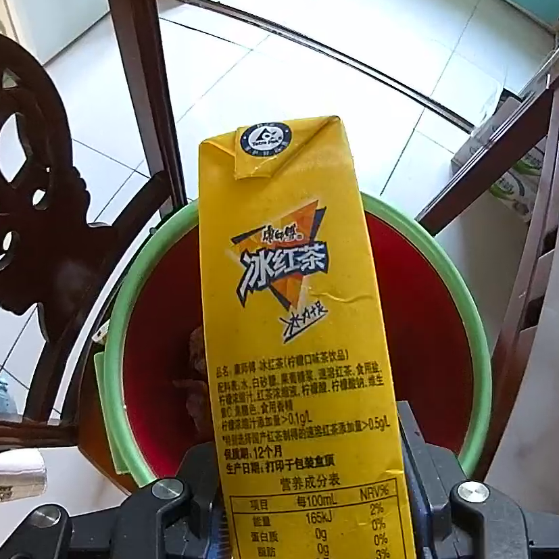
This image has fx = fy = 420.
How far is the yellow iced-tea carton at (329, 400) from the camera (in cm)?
8.0
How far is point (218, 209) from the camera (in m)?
0.089
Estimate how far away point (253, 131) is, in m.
0.093
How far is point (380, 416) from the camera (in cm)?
7.6
